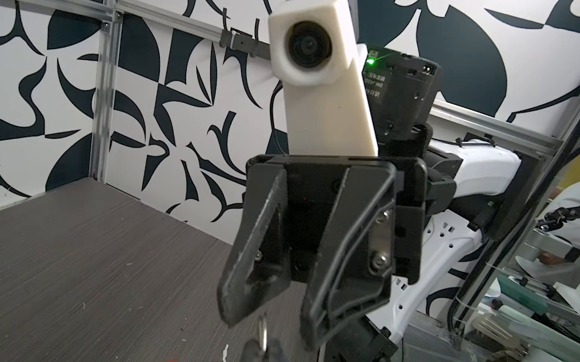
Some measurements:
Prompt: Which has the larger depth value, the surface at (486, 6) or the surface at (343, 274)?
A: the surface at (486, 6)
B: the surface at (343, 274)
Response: A: the surface at (486, 6)

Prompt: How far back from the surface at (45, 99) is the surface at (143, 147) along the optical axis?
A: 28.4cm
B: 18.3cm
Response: B: 18.3cm

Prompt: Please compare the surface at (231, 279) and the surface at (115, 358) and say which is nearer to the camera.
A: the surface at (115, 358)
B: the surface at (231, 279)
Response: B: the surface at (231, 279)

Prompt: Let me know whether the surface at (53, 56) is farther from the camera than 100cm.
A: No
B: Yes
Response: A: No

